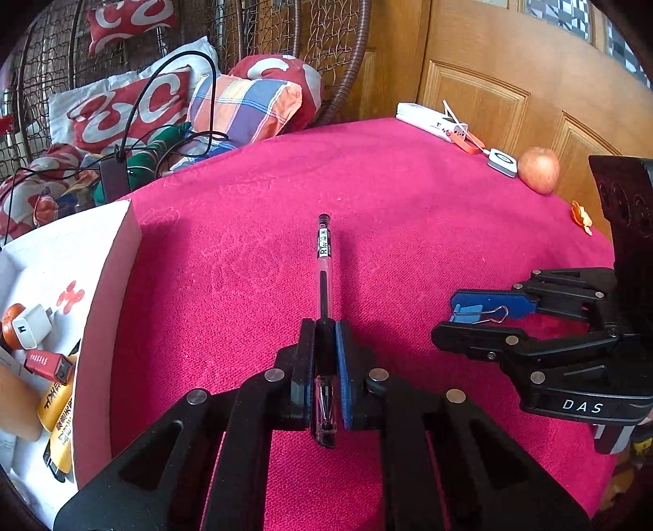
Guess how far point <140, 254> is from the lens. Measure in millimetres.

172 mm

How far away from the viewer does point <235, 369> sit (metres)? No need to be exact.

0.12 m

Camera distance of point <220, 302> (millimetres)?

150 mm

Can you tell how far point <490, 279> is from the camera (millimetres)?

175 mm

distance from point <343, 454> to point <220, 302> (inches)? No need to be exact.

5 in

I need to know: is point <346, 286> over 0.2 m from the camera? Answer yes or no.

no

